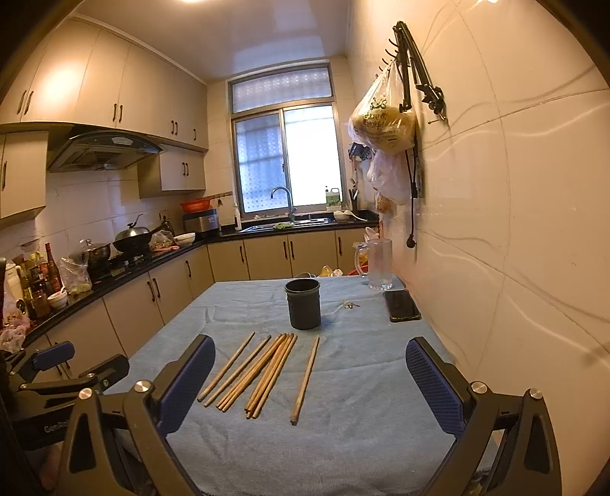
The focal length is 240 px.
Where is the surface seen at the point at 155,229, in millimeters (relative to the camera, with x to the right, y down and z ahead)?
(-1029, -261, 1319)

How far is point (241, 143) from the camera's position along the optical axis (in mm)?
2214

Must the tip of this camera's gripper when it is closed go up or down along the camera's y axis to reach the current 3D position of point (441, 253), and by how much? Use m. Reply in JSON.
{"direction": "up", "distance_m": 0.081}

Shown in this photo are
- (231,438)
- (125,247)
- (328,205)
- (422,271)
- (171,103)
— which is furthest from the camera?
(328,205)

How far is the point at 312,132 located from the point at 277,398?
2.384m

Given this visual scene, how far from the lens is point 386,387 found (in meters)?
0.328

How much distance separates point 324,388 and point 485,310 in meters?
0.375

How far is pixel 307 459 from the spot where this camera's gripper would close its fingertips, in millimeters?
216

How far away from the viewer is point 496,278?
1.166 feet

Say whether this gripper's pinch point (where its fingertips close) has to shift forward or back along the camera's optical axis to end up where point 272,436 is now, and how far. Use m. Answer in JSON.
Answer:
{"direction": "forward", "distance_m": 0.126}

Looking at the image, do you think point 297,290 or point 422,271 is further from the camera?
point 422,271

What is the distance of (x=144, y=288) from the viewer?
1.106 meters

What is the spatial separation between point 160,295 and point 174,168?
115.4cm

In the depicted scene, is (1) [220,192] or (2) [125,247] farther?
(1) [220,192]

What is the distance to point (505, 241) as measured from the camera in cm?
32.0

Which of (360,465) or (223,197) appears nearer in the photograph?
(360,465)

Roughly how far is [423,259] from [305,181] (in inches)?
68.85

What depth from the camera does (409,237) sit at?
2.833ft

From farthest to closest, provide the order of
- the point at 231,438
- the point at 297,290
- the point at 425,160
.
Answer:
the point at 425,160
the point at 297,290
the point at 231,438

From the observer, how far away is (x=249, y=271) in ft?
6.177

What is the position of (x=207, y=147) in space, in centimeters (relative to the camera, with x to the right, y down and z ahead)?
(-107.4, -128.5, 209.1)

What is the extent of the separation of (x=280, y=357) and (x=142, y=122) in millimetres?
1767

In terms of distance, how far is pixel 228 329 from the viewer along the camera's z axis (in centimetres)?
55.1

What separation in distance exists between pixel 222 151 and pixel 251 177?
43.7cm

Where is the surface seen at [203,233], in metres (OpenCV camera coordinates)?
(-0.879, -0.296, 1.811)

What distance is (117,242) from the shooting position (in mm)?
1171

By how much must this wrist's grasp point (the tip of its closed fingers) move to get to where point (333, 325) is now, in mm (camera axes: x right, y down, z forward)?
(56, 96, 410)
